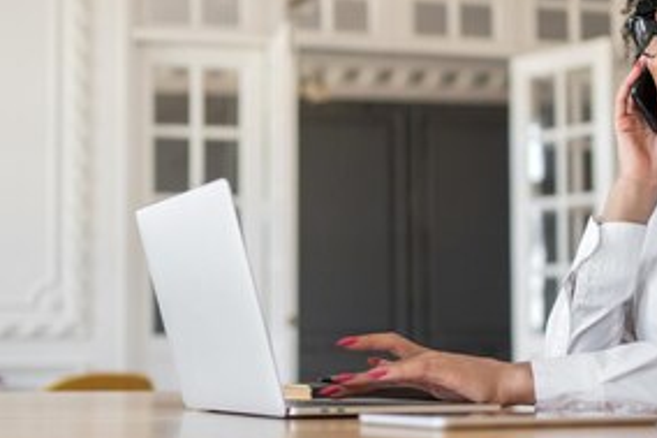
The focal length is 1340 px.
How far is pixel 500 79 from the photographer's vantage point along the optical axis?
30.4 feet

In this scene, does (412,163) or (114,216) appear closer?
(114,216)

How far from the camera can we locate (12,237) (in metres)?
5.39

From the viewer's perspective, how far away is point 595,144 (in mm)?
5632

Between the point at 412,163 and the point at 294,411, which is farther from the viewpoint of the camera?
the point at 412,163

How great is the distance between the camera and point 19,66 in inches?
216

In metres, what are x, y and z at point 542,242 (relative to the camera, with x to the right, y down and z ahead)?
(0.92, 0.10, 5.76)

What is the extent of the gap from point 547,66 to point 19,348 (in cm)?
251

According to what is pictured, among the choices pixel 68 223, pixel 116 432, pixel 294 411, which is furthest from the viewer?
pixel 68 223

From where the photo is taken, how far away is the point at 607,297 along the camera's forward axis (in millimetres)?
1763

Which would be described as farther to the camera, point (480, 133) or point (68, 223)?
point (480, 133)

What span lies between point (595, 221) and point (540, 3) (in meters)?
4.25

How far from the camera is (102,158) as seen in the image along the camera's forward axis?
18.0 ft

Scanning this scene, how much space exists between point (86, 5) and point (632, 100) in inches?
156

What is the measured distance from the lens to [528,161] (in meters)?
5.79

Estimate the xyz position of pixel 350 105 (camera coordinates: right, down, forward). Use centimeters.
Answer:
(15, -77, 911)

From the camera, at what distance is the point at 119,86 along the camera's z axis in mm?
5492

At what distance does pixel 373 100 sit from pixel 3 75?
4030mm

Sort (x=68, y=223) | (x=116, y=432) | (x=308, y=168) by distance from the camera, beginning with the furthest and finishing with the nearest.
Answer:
1. (x=308, y=168)
2. (x=68, y=223)
3. (x=116, y=432)

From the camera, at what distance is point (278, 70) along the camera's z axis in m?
5.49

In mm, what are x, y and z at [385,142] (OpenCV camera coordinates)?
(387, -520, 9144)

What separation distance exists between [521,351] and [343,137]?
366cm

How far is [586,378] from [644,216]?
1.76 ft
